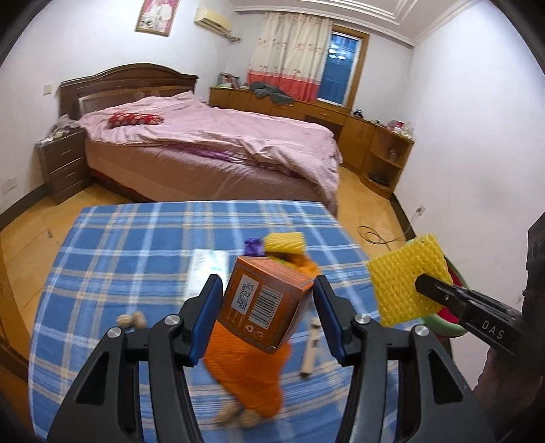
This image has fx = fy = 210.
**How far away does the pink cover at column 211, row 143 sit from the point where this was shot?**
The depth of the pink cover at column 211, row 143 is 37.2 inches.

**Please report the distance between the lens and the blue checked tablecloth at column 119, row 258.**
Seen from the camera, the blue checked tablecloth at column 119, row 258 lies at a depth of 10.0 inches.

**distance camera the purple wrapper at column 253, row 246**
The purple wrapper at column 253, row 246 appears at a camera distance of 11.9 inches.

**How far apart, point to point, are the orange cardboard box at column 264, row 303 and the blue checked tablecloth at column 119, row 258?**
Going straight from the orange cardboard box at column 264, row 303 to the blue checked tablecloth at column 119, row 258 covers 10.4 inches.

